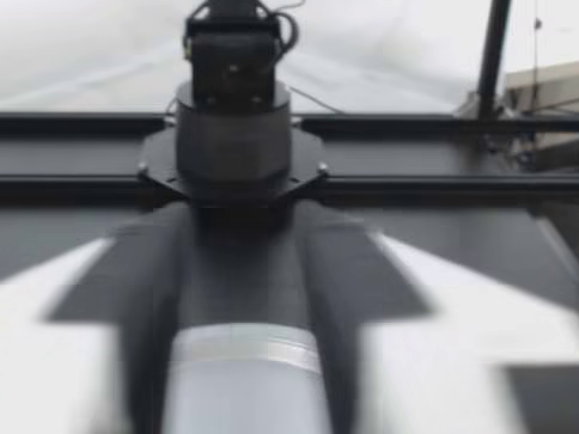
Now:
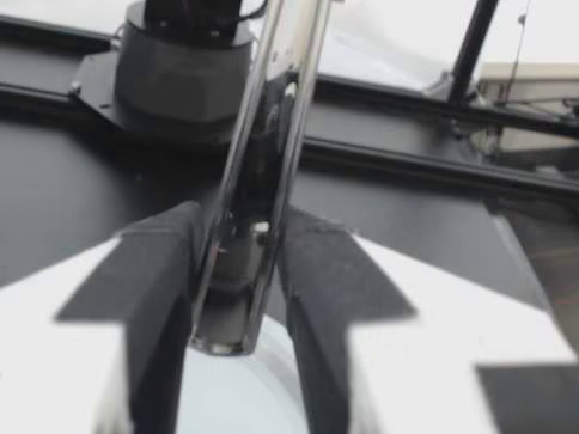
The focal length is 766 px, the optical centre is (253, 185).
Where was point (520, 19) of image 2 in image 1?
[536, 25]
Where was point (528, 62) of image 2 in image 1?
[547, 66]
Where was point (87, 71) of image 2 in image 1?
[150, 150]
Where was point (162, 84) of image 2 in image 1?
[217, 153]
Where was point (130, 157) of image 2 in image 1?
[200, 221]
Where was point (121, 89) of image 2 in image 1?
[182, 161]
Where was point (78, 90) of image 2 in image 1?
[145, 169]
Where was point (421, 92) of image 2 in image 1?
[451, 115]
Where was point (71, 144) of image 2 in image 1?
[146, 218]
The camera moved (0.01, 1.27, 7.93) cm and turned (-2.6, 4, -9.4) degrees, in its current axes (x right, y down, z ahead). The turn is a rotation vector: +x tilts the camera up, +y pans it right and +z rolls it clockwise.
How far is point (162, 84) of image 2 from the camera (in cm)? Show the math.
Same point in image 1: (217, 153)
Lens distortion: small
Without the rotation = (217, 153) rotated by (2.6, -4, 9.4) degrees = (172, 108)
Parallax in y = 108 − 84 = 24 px
Pixels from centre = 108 − 185 = -77 px
Depth = (focal length × move down − pixels from centre × move ahead) / parallax = (766 × 1.27 − (-77) × 7.93) / 24 = (972.82 − (-610.61)) / 24 = 1583.43 / 24 = 66.0 cm
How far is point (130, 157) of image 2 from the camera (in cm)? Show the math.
Same point in image 1: (200, 221)
Lens distortion: small
Without the rotation = (200, 221) rotated by (2.6, -4, 9.4) degrees = (144, 173)
Parallax in y = 173 − 157 = 16 px
Pixels from centre = 173 − 185 = -12 px
Depth = (focal length × move down − pixels from centre × move ahead) / parallax = (766 × 1.27 − (-12) × 7.93) / 16 = (972.82 − (-95.16)) / 16 = 1067.98 / 16 = 66.7 cm
